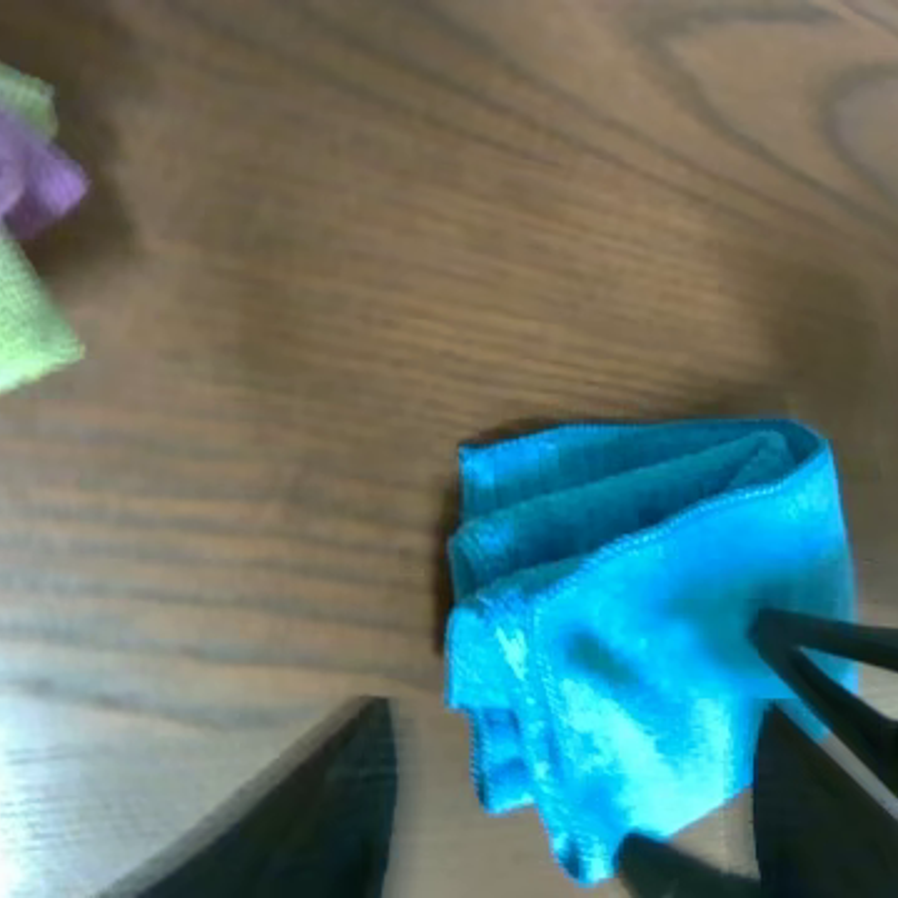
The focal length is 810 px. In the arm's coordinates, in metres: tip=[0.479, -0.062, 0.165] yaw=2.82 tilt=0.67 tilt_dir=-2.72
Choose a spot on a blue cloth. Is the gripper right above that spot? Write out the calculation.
Blue cloth: at (622, 597)
Where the gripper would land: (275, 546)
Gap right in the picture ≈ 0.091 m
Gap up in the picture ≈ -0.015 m
Picture right, in the arm's axes = (cos(yaw), sin(yaw)) = (cos(2.82), sin(2.82)) = (-0.949, 0.316)
Picture up, in the arm's axes = (-sin(yaw), cos(yaw)) = (-0.316, -0.949)
Move = gap right × picture right + gap up × picture up = 0.091 × (-0.949, 0.316) + (-0.015) × (-0.316, -0.949) = (-0.082, 0.043) m
New position = tip + move = (0.479, -0.062) + (-0.082, 0.043) = (0.397, -0.019) m
Distance to move = √((-0.082)² + 0.043²) = 0.093 m
Lined up (within 0.02 m)? 0.093 ≥ 0.02, so no
